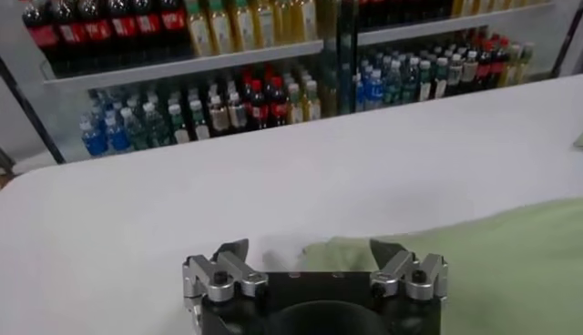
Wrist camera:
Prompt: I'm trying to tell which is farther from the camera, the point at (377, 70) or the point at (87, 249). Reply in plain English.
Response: Comparing the point at (87, 249) and the point at (377, 70), the more distant object is the point at (377, 70).

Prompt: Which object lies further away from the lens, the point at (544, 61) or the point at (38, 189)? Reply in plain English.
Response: Between the point at (544, 61) and the point at (38, 189), the one lying at greater depth is the point at (544, 61).

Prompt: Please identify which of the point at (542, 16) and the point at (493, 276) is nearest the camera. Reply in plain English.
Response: Between the point at (542, 16) and the point at (493, 276), the one more in the foreground is the point at (493, 276).

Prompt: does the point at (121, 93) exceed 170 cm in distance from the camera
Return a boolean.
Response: false

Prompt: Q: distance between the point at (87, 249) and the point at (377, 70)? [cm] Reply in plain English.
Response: Measured in 3D, the distance from the point at (87, 249) to the point at (377, 70) is 115 cm.

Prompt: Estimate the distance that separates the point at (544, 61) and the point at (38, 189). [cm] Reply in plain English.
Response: As the crow flies, the point at (544, 61) to the point at (38, 189) is 180 cm.

